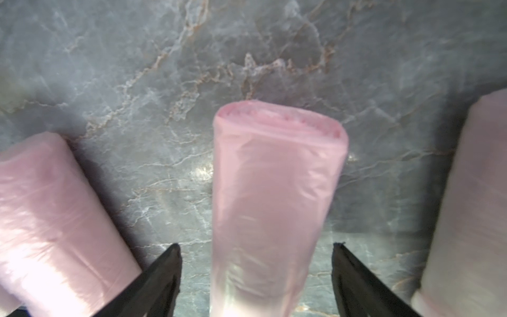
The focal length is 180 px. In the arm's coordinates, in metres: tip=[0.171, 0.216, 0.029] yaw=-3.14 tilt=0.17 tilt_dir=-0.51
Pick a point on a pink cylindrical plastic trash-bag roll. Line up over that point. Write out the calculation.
Pink cylindrical plastic trash-bag roll: at (69, 264)
Where the gripper would land: (260, 226)
Offset right in the picture ≈ -0.100 m
Offset up in the picture ≈ -0.007 m
Picture right, in the arm's axes = (cos(yaw), sin(yaw)) = (cos(-3.14), sin(-3.14)) = (-1.000, -0.002)
Picture up, in the arm's axes = (-sin(yaw), cos(yaw)) = (0.002, -1.000)
Move = offset right · picture right + offset up · picture up = -0.100 · (-1.000, -0.002) + (-0.007) · (0.002, -1.000) = (0.100, 0.007) m
Target = tip + move = (0.171, 0.216) + (0.100, 0.007) = (0.271, 0.223) m
Length of the move = √(0.100² + 0.007²) = 0.100 m
Lined up before the move (within 0.02 m)? 0.100 ≥ 0.02, so no
